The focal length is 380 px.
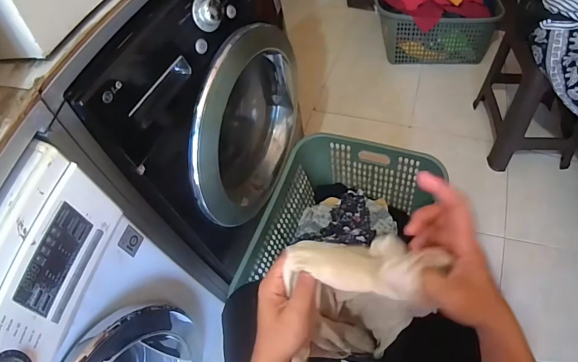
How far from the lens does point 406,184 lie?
3.472 ft

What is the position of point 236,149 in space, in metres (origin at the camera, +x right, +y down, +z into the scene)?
(-0.149, -0.090, 1.065)

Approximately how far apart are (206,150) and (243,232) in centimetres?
36.4

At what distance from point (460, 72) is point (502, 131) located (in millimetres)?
495

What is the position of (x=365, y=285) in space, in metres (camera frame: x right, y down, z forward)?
(0.068, 0.095, 0.331)

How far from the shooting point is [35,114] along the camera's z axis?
0.42 metres

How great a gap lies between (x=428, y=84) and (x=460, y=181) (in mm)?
522

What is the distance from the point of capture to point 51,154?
413 millimetres

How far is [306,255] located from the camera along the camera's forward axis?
343mm

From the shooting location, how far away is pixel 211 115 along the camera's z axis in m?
0.69

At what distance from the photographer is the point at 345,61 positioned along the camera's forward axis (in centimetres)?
173.1

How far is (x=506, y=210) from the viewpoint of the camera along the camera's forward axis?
1.14 metres

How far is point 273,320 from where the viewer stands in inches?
13.51

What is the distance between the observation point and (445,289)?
0.897ft

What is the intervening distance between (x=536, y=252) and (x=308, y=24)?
5.201 ft

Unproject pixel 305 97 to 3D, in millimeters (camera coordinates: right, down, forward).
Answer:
(69, -372, 1655)
